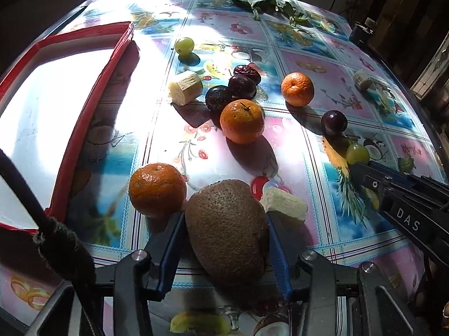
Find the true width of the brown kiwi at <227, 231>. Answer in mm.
43 mm.
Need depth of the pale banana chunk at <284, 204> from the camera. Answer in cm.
12.4 cm.
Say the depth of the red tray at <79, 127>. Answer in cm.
13.3 cm.
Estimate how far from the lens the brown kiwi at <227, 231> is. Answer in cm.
10.0 cm.
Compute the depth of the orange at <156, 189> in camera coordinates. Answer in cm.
11.3 cm.
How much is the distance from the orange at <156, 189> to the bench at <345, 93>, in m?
0.278 m.
